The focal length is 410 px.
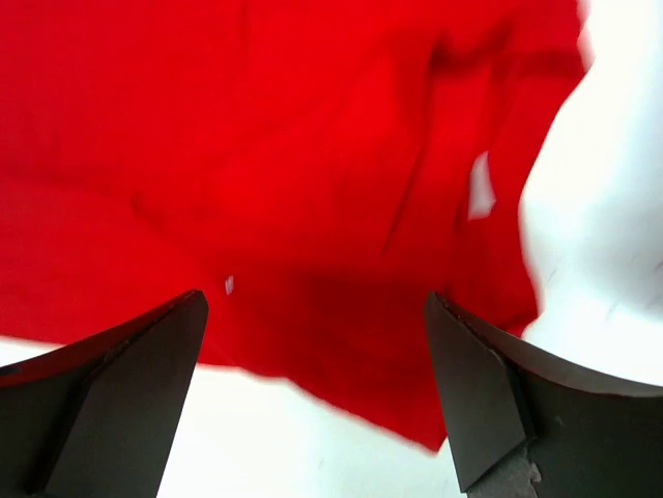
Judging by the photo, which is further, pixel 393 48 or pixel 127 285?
pixel 127 285

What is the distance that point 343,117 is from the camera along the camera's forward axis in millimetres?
225

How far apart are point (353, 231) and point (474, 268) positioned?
7.3 centimetres

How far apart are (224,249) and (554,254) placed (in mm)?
193

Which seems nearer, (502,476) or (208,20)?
(502,476)

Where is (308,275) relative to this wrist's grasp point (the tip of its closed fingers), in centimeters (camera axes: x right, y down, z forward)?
(-0.8, -0.4, 9.7)

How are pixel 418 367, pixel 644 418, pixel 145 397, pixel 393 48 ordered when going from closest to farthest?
pixel 644 418 < pixel 145 397 < pixel 393 48 < pixel 418 367

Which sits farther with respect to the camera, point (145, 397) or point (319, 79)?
point (319, 79)

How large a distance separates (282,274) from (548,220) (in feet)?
0.511

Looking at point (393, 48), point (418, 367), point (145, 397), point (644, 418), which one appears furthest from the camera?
point (418, 367)

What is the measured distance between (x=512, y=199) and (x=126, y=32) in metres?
0.237

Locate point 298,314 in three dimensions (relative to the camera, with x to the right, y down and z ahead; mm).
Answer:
(-21, 37, 253)

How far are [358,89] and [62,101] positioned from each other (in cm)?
17.8

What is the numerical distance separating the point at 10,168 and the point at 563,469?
0.320m

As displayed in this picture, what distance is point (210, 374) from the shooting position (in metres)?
0.271

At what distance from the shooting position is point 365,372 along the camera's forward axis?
0.257 m

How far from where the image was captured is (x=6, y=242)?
0.266m

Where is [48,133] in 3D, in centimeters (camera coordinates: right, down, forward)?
(-17.5, -7.5, 24.7)

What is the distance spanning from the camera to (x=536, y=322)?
0.781ft

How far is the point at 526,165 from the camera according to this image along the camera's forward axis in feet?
0.720

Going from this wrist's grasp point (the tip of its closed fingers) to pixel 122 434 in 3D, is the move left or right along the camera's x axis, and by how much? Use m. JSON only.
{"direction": "left", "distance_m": 0.041}

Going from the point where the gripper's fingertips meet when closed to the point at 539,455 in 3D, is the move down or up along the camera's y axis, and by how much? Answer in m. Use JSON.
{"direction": "down", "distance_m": 0.018}

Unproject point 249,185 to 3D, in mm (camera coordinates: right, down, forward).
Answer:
(-49, -41, 239)

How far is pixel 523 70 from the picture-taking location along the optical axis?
0.208m

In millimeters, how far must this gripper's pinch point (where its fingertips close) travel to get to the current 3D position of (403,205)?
104

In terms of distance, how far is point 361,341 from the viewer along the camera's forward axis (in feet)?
0.829

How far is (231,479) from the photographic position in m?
0.288
